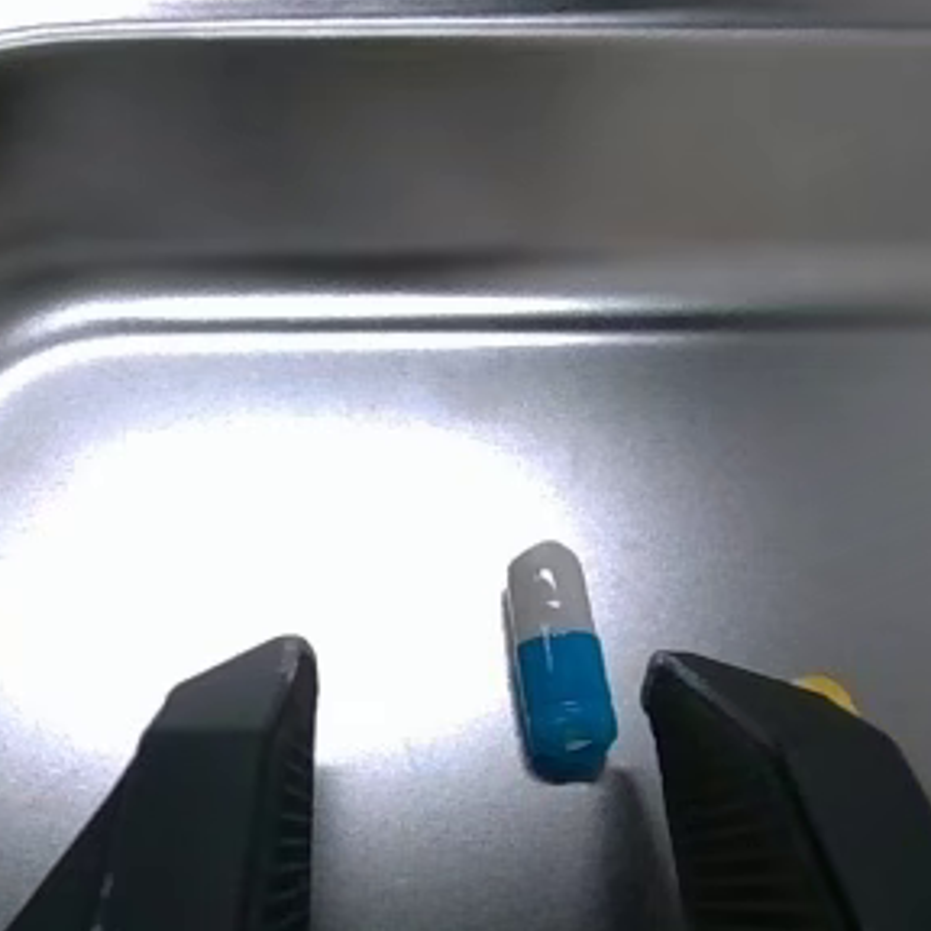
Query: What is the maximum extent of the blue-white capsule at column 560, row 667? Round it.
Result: 2 cm
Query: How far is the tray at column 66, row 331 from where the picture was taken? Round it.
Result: 13 cm
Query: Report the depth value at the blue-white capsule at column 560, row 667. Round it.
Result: 12 cm
